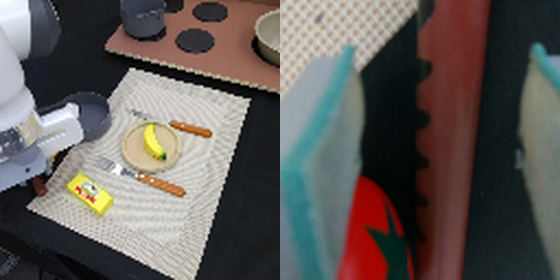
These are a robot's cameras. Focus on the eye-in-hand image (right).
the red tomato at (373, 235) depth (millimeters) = 75
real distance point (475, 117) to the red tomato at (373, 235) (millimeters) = 40
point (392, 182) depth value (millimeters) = 102
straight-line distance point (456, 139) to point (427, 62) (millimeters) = 19
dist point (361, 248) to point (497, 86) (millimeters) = 56
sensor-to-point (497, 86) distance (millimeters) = 88
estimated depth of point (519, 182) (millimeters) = 101
